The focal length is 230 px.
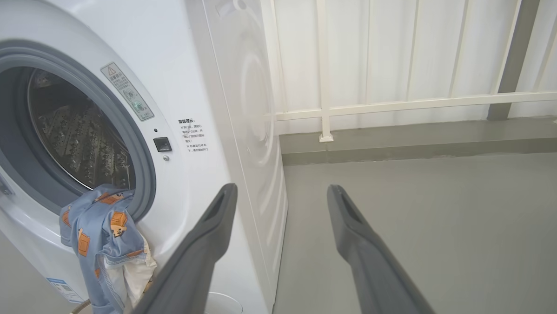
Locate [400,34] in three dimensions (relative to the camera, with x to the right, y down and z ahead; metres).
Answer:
(0.457, -0.458, 0.838)

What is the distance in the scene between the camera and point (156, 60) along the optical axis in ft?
0.806

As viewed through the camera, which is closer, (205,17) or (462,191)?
(205,17)

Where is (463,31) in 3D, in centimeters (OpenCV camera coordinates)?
(67.6, -45.8, 80.0)

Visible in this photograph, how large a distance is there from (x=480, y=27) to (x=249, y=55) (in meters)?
0.936

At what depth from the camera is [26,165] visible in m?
0.408

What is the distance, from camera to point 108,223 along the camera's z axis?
0.396m

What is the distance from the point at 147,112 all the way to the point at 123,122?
0.045 meters

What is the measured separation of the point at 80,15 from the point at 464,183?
3.443ft

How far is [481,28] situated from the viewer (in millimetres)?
800

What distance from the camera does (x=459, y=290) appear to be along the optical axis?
0.504m

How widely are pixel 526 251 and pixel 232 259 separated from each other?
71.3 centimetres

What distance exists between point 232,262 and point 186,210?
0.125 meters

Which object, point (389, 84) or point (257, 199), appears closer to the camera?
point (257, 199)

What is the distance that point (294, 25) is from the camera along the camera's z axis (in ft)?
2.793

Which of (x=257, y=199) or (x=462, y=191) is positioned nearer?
(x=257, y=199)

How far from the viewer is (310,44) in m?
0.878

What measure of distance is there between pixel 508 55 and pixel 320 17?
2.408 ft

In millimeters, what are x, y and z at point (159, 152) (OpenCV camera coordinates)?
(-172, -7, 328)

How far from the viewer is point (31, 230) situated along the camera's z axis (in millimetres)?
439

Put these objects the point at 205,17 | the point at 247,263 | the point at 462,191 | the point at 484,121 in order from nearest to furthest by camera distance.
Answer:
1. the point at 205,17
2. the point at 247,263
3. the point at 462,191
4. the point at 484,121

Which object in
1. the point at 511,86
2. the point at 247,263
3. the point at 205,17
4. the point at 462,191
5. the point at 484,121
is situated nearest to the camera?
the point at 205,17

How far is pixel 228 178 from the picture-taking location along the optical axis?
0.313m
